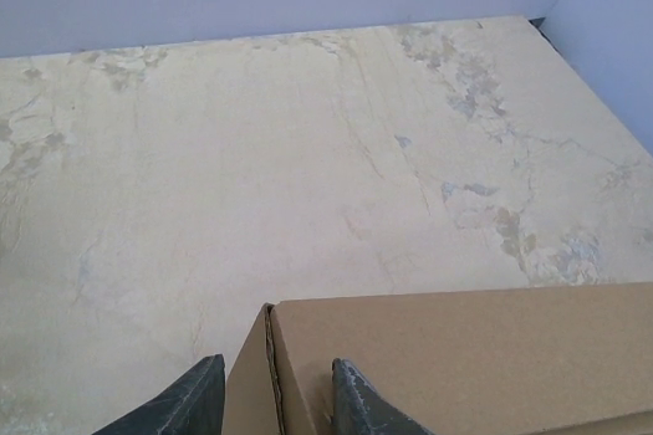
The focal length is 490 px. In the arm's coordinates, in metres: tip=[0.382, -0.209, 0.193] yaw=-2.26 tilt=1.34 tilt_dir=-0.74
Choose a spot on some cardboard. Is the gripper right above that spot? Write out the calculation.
Cardboard: at (549, 374)
Going straight down, the gripper lands at: (269, 386)
Offset right in the picture ~ 0.099 m
Offset up in the picture ~ 0.007 m
Picture right, in the arm's axes = (cos(yaw), sin(yaw)) = (cos(-2.26), sin(-2.26)) = (-0.636, -0.772)
Picture up, in the arm's axes = (-sin(yaw), cos(yaw)) = (0.772, -0.636)
Move = offset right * picture right + offset up * picture up = 0.099 * (-0.636, -0.772) + 0.007 * (0.772, -0.636) = (-0.058, -0.081) m
Target = tip + move = (0.382, -0.209) + (-0.058, -0.081) = (0.324, -0.290) m
Distance to move = sqrt((-0.058)**2 + (-0.081)**2) = 0.100 m
Lined up (within 0.02 m)? 0.100 >= 0.02, so no
